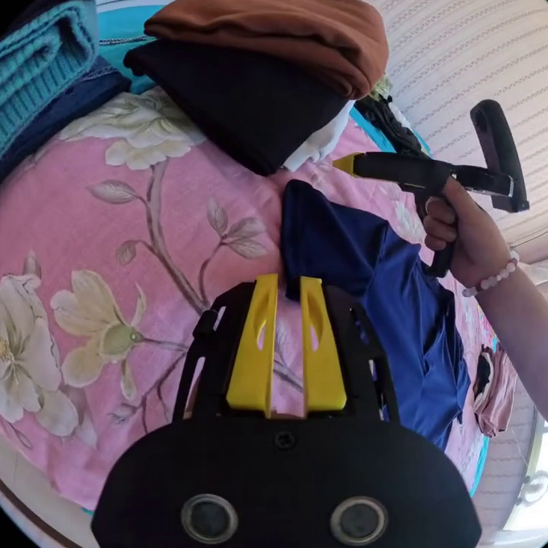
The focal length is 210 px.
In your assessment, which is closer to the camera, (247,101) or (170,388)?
(170,388)

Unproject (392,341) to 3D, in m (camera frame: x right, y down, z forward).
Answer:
(0.173, 0.100, 0.269)

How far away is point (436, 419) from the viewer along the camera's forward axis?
11.19 inches

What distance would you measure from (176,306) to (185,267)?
32 millimetres

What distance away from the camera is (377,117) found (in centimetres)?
57.0

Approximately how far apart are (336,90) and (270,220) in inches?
6.79

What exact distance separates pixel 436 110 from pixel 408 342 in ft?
5.837

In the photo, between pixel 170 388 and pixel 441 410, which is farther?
pixel 441 410

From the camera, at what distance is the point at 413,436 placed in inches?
1.60

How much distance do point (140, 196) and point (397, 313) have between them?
358 mm

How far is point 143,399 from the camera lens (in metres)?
0.120

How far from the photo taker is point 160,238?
0.508 feet

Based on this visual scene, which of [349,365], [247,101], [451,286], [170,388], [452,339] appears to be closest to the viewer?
[349,365]

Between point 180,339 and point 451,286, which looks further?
point 451,286

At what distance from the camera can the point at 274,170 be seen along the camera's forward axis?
0.203 metres

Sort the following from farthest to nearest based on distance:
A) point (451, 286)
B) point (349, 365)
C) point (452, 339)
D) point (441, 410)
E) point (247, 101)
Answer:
point (451, 286) → point (452, 339) → point (441, 410) → point (247, 101) → point (349, 365)

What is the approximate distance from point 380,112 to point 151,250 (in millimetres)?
859

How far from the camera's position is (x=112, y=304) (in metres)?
0.124

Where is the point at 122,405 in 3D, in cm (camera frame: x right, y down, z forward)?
(-11.0, 9.3, 11.1)

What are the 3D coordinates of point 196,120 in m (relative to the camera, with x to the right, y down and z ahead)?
(-0.086, -0.161, 0.182)

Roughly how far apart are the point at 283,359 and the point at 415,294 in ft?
0.996

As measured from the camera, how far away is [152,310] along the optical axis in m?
0.139

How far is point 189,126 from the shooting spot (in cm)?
19.7
